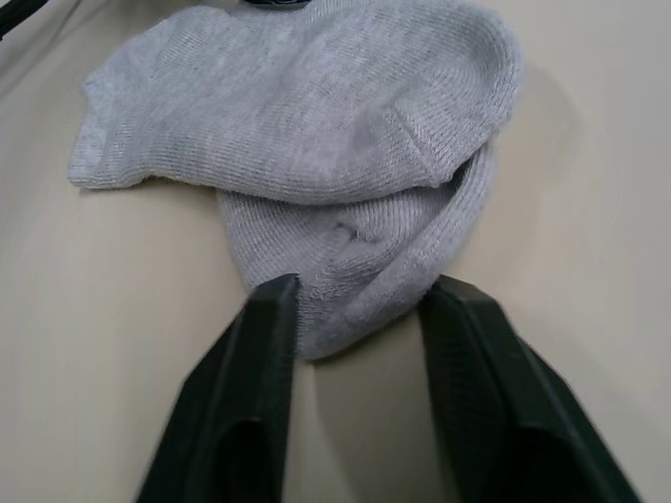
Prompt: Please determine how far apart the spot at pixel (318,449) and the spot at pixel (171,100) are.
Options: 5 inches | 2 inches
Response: 5 inches

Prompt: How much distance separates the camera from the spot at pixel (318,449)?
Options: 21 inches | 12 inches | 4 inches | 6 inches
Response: 4 inches

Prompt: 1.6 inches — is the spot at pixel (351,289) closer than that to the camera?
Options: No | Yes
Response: No

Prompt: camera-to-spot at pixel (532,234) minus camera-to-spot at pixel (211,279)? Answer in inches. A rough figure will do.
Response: -1 inch

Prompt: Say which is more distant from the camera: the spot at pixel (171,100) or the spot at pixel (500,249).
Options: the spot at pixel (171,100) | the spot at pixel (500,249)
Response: the spot at pixel (171,100)

